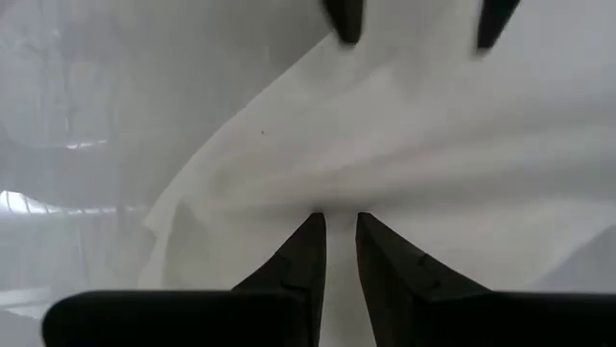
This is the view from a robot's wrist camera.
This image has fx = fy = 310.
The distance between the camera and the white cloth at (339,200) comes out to 0.133 meters.
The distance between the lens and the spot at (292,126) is 0.135 meters.
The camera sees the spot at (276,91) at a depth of 0.135 meters.
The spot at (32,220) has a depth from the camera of 0.137 meters.
